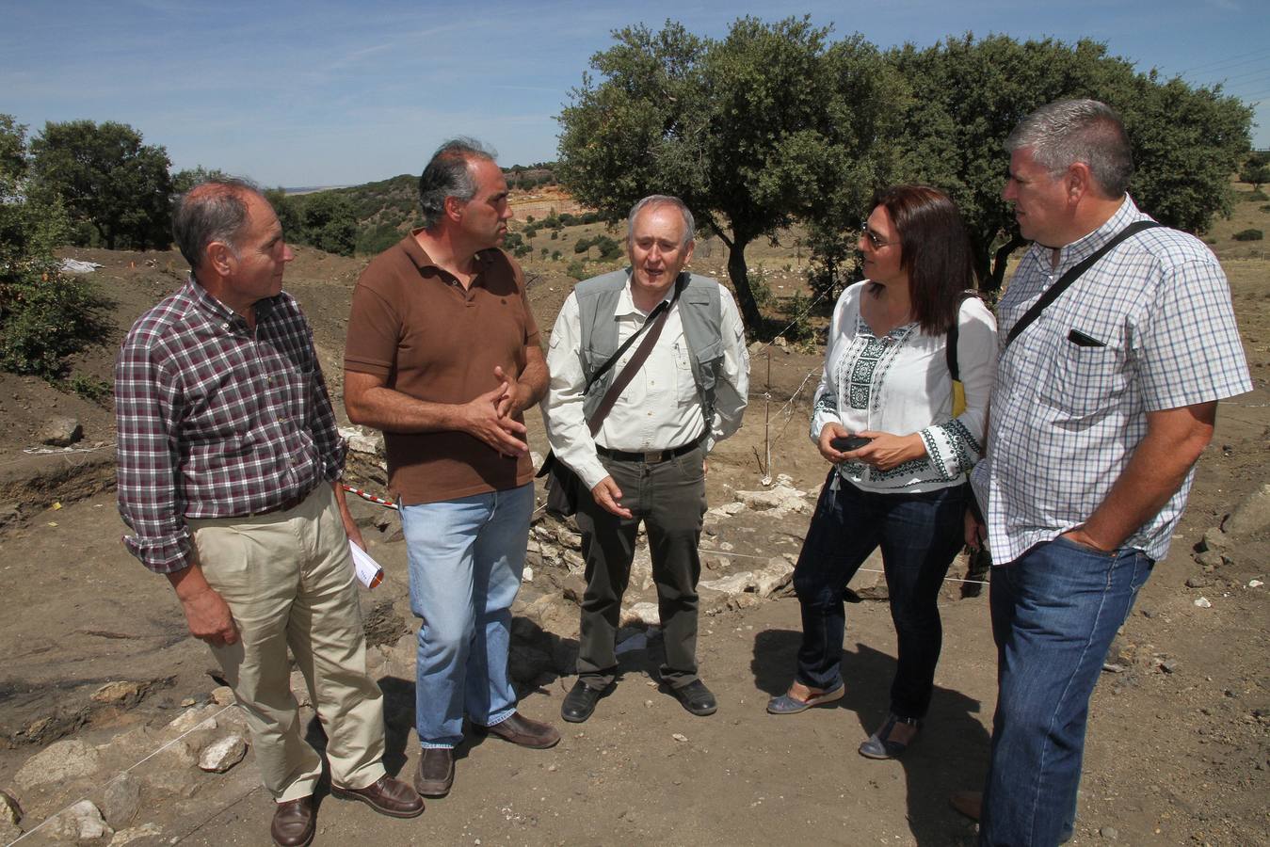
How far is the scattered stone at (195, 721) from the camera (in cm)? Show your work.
Edge pixels: (173, 732), (213, 704)
Actual span ≈ 20.3 cm
Apparent span = √((213 - 173)² + (732 - 704)²) = 49 px
Focal length ≈ 830 px
Depth = focal length × actual span / apparent span = 830 × 20.3 / 49 = 343.9 cm
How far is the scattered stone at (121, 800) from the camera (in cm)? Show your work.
Edge pixels: (125, 771), (117, 829)
Actual span ≈ 20.6 cm
Apparent span = √((125 - 117)² + (829 - 771)²) = 59 px
Depth = focal length × actual span / apparent span = 830 × 20.6 / 59 = 289.8 cm
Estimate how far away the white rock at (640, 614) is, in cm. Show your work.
Edge pixels: (621, 614), (659, 616)
Actual span ≈ 20.5 cm
Apparent span = √((659 - 621)² + (616 - 614)²) = 38 px
Depth = focal length × actual span / apparent span = 830 × 20.5 / 38 = 447.8 cm
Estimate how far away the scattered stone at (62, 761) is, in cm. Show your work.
Edge pixels: (13, 778), (100, 755)
Actual span ≈ 35.3 cm
Apparent span = √((100 - 13)² + (778 - 755)²) = 90 px
Depth = focal length × actual span / apparent span = 830 × 35.3 / 90 = 325.5 cm
